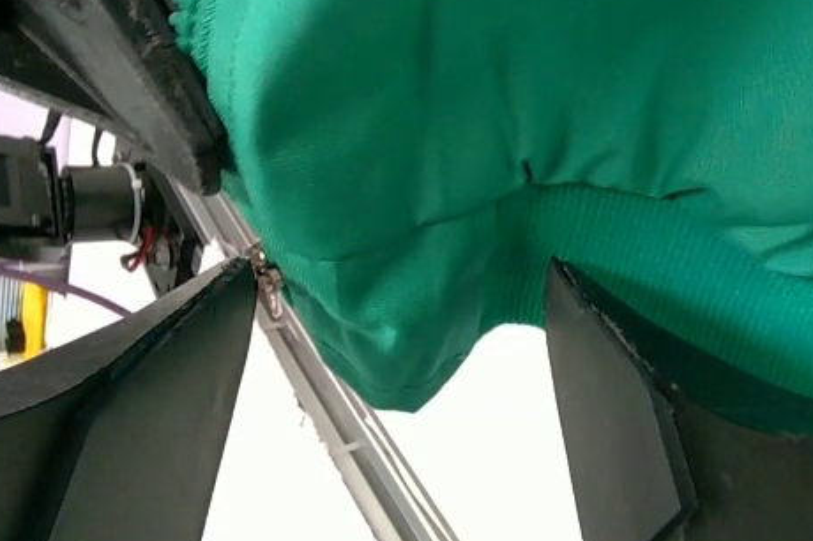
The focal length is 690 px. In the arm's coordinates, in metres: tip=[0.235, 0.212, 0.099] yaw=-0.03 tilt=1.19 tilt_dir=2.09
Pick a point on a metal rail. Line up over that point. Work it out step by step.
Metal rail: pixel (377, 471)
Going straight down, the gripper lands at: (647, 259)
Error right in the picture ≈ -0.147 m
Error up in the picture ≈ -0.106 m
Picture right, in the arm's axes = (cos(yaw), sin(yaw)) = (cos(-0.03), sin(-0.03)) = (1.000, -0.030)
Picture up, in the arm's axes = (-sin(yaw), cos(yaw)) = (0.030, 1.000)
Move = error right × picture right + error up × picture up = -0.147 × (1.000, -0.030) + (-0.106) × (0.030, 1.000) = (-0.150, -0.102) m
Target = tip + move = (0.235, 0.212) + (-0.150, -0.102) = (0.085, 0.110) m
Distance to move = √((-0.150)² + (-0.102)²) = 0.181 m
Lined up before moving (within 0.02 m)? 0.181 ≥ 0.02, so no
